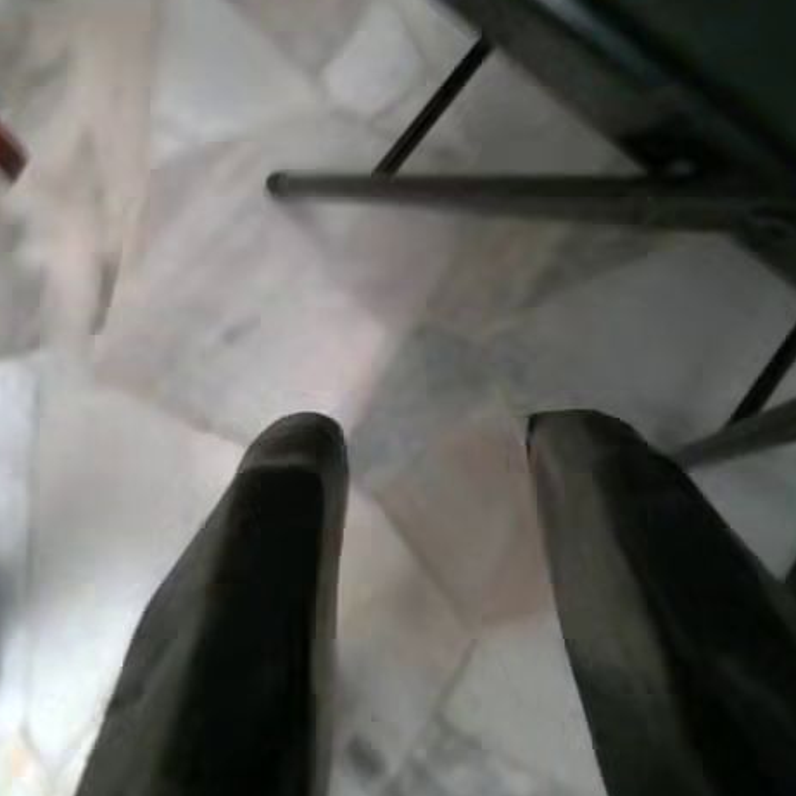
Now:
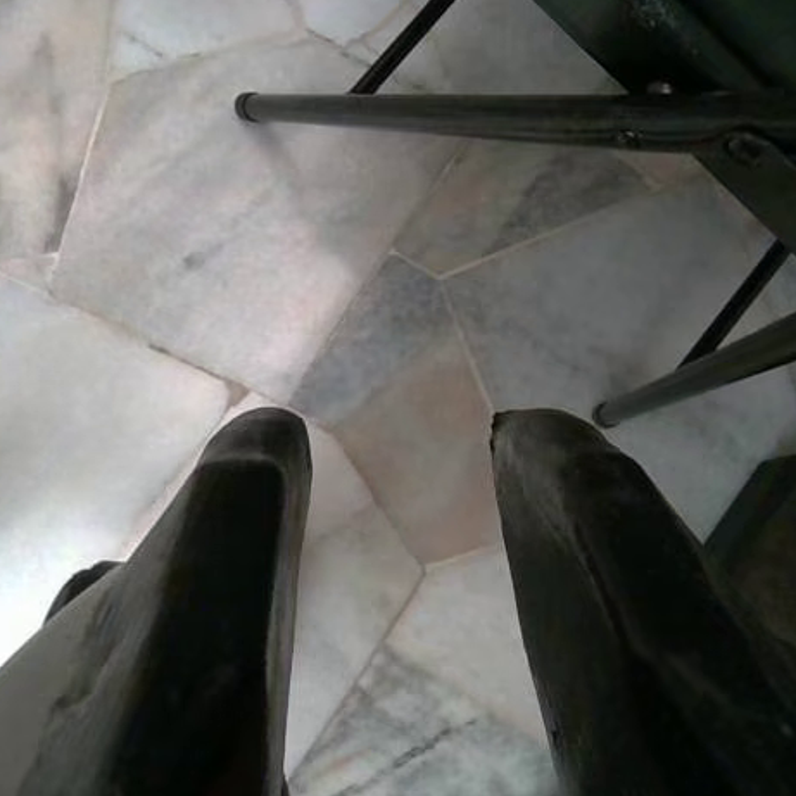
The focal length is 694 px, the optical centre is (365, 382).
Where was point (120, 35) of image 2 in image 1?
[155, 127]
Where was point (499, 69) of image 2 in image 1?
[523, 131]
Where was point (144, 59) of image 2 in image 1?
[178, 147]
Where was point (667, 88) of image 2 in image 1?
[688, 168]
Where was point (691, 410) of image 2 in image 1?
[744, 459]
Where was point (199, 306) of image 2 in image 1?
[239, 380]
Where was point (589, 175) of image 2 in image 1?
[620, 227]
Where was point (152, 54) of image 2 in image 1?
[186, 142]
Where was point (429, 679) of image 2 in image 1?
[487, 751]
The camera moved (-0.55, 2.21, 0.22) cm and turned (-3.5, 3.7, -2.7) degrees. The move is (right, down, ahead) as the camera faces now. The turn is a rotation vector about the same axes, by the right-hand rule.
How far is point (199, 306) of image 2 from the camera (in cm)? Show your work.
Match in image 1: (239, 380)
Lens distortion: small
With the camera's turn undone = (239, 380) rotated by (3.5, -3.7, 2.7) degrees = (193, 330)
Shift in y = 330 - 306 = 24 px
Pixels from centre = 330 - 382 = -52 px
Depth = (focal length × move down - pixels from centre × move ahead) / shift = (694 × 2.21 - (-52) × 0.22) / 24 = (1533.74 - (-11.44)) / 24 = 1545.18 / 24 = 64.4 cm
